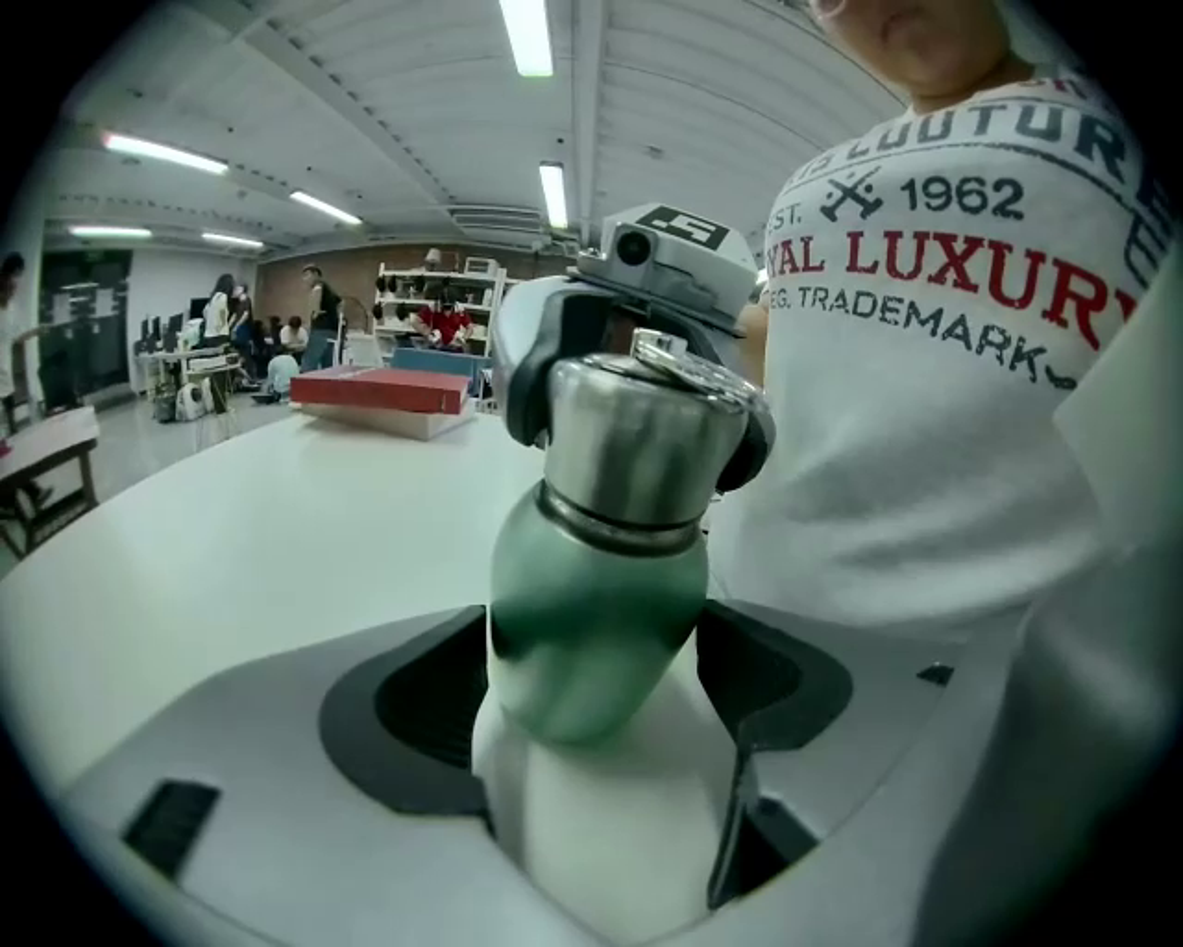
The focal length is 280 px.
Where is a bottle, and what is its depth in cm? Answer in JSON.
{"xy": [601, 553], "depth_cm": 5.5}
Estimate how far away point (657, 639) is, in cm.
6.2
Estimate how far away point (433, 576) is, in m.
0.157
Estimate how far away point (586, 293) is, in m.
0.110
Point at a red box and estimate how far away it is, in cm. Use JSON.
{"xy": [396, 389], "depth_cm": 31.0}
